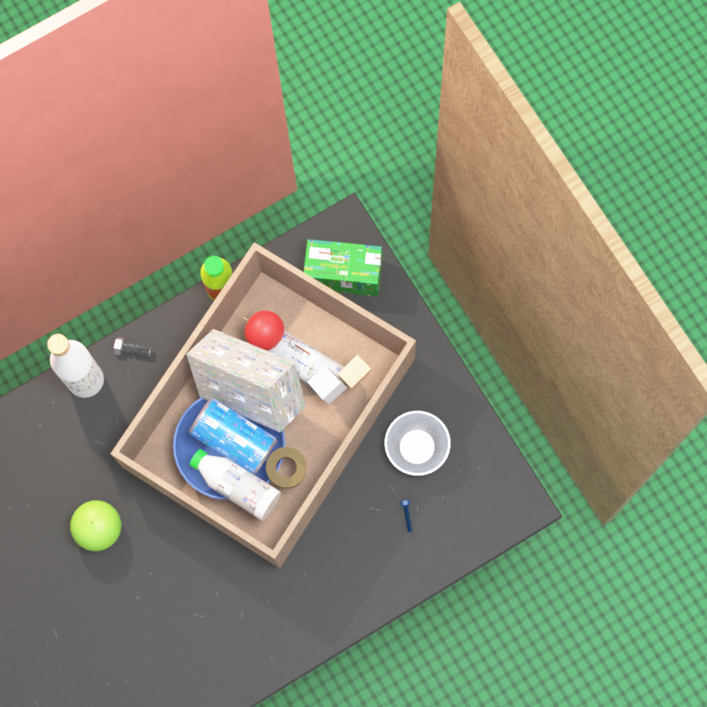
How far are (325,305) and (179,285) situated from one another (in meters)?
0.80

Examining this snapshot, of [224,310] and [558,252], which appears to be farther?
[224,310]

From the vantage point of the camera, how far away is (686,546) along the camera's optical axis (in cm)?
322.4

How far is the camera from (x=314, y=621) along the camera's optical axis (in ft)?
8.39

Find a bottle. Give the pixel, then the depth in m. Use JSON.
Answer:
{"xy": [237, 483], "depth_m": 2.495}

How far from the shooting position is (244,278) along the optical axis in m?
2.62

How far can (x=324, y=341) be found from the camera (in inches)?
104.95

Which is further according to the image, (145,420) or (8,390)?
(8,390)

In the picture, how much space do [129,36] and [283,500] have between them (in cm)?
75.7

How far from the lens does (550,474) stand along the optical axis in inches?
128.52

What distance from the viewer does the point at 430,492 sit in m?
2.60

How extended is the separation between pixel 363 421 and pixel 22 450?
0.56 meters

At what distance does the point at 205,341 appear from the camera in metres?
2.53

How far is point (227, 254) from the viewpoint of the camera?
11.123 ft

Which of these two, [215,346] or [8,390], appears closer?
[215,346]

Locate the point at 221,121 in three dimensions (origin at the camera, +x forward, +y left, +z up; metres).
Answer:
(2.894, 0.232, 0.409)

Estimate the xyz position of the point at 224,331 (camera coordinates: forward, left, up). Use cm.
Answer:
(267.3, 21.0, 3.6)

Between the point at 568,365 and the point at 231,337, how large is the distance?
60.4cm
